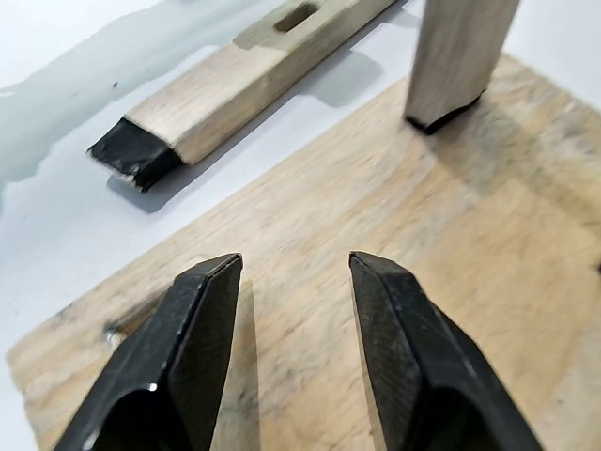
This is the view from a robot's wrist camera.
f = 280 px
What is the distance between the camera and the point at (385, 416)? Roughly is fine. Roughly 0.07 m
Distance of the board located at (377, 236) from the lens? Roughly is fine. Roughly 0.12 m
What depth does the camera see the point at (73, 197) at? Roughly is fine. Roughly 0.15 m
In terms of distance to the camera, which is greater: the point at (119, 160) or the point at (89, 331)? The point at (119, 160)
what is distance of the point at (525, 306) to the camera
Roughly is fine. Roughly 0.10 m
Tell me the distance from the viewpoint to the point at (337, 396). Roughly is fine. Roughly 0.09 m
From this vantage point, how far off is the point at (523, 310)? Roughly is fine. Roughly 0.10 m
